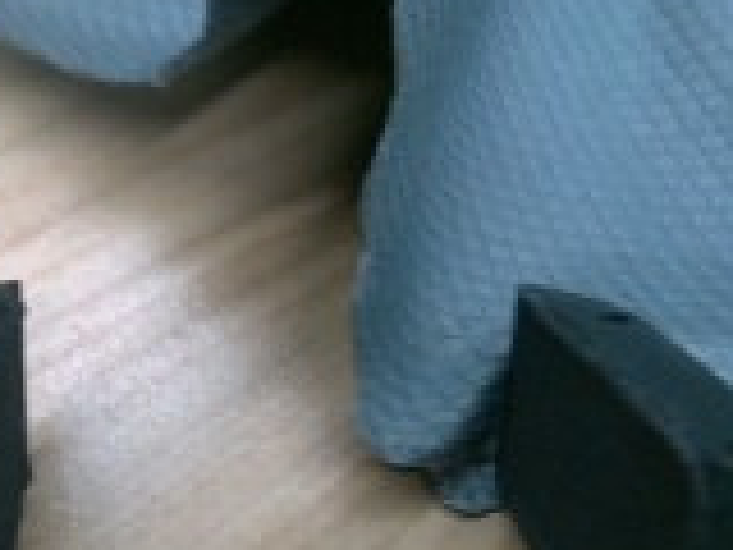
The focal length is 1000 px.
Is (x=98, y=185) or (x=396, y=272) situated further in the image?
(x=98, y=185)

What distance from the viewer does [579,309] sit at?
0.309 ft

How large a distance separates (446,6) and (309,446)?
1.93 inches

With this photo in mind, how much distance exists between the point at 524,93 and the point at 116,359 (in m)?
0.05

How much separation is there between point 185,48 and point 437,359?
0.186ft

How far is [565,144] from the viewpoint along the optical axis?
0.11 meters

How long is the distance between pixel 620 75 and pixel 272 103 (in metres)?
0.04

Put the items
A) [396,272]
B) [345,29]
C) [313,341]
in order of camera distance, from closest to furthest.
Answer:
[396,272] → [313,341] → [345,29]

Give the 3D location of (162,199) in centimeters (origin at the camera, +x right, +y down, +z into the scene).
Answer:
(-2.6, -1.0, 12.5)

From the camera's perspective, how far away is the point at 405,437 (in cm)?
9.8

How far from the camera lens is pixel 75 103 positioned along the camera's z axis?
0.13 metres

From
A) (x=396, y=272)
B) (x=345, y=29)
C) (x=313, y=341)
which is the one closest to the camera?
(x=396, y=272)

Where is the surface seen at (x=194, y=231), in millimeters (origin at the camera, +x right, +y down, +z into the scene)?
(-22, -5, 123)

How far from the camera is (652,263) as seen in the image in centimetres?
10.9

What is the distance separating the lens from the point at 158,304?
117 mm

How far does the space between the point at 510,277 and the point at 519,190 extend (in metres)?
0.01

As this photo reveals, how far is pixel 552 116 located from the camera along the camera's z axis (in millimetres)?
113

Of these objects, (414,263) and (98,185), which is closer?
(414,263)

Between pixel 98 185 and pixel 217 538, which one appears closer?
pixel 217 538

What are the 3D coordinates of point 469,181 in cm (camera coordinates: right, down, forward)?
(1.0, -0.9, 10.5)

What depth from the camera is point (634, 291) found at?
0.11 metres

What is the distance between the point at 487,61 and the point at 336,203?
2.7 centimetres

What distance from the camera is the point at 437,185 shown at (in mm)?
103
